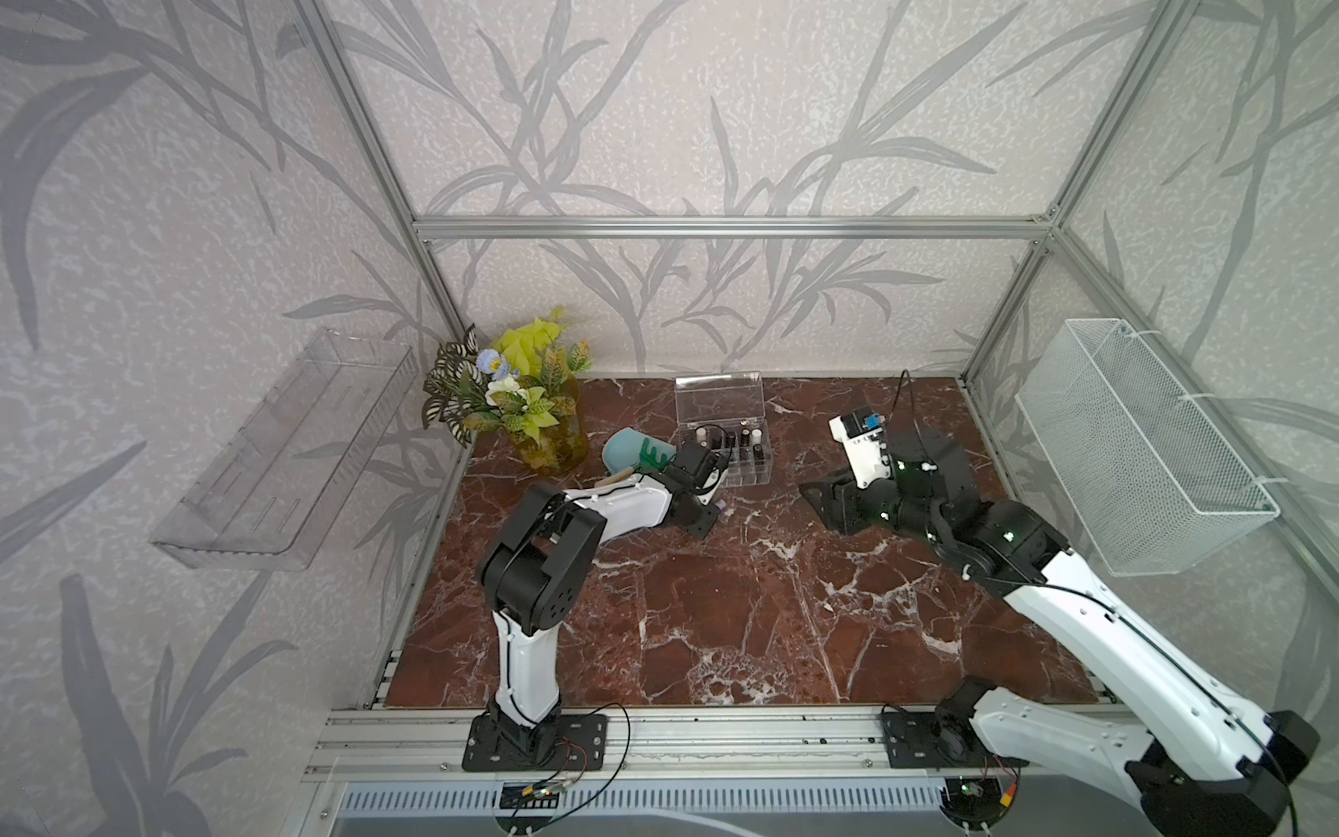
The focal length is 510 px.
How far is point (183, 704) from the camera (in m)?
0.568
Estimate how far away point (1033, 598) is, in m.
0.453
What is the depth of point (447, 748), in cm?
76.0
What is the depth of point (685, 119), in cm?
84.3
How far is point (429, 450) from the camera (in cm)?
106.6
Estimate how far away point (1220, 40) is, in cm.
67.8
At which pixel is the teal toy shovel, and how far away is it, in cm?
(623, 448), 109.0 cm
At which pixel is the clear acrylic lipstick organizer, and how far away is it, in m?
(732, 403), 1.183 m
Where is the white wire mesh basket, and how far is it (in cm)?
(1159, 494), 62.1 cm
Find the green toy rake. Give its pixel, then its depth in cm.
(648, 457), 106.9 cm
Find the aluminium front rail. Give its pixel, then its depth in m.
(350, 741), 0.767 m
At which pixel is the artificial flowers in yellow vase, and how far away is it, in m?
(522, 384), 0.898 m
